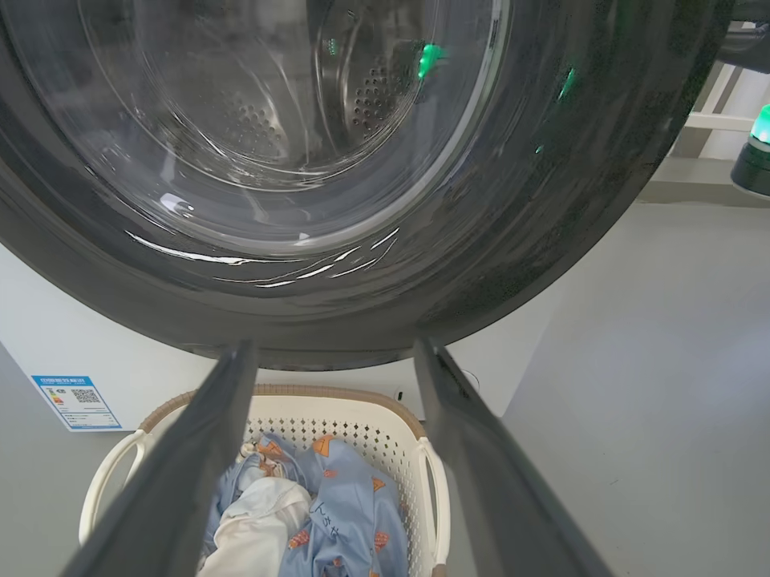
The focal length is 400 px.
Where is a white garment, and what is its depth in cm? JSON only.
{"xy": [264, 518], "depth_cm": 36.0}
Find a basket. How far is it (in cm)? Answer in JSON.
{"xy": [296, 411], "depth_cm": 43.5}
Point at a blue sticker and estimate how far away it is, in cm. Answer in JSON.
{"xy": [71, 393], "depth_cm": 44.4}
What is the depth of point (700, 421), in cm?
55.7
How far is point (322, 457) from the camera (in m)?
0.417
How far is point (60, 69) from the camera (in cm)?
26.3
